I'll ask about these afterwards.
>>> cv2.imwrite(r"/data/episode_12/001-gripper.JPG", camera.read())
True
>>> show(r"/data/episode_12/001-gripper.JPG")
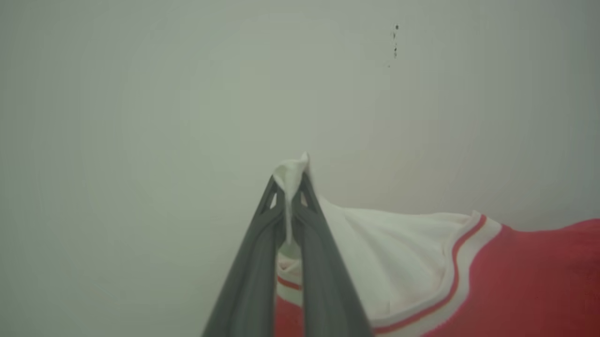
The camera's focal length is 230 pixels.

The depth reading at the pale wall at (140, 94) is 293 mm.
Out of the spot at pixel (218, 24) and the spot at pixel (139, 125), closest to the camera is the spot at pixel (139, 125).
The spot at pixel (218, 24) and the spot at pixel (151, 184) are 242 mm apart.
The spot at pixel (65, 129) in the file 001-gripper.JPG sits 266 mm from the camera.
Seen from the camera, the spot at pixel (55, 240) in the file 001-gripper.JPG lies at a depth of 270 mm.
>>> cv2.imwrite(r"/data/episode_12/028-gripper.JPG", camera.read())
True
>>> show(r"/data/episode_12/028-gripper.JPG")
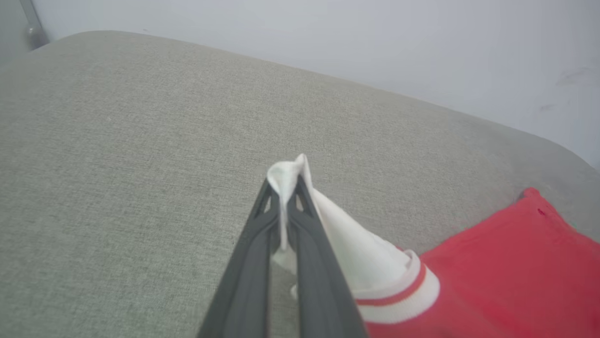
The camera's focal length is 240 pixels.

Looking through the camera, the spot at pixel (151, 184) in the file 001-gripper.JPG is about 272 mm away.
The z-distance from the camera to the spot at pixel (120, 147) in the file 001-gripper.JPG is 267 mm.
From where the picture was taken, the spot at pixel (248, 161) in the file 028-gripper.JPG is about 232 mm away.
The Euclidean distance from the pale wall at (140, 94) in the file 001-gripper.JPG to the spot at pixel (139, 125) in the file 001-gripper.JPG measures 52 mm.
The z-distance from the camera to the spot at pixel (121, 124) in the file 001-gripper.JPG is 271 mm.
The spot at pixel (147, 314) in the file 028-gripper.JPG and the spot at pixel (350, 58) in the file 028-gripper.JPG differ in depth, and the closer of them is the spot at pixel (147, 314) in the file 028-gripper.JPG.
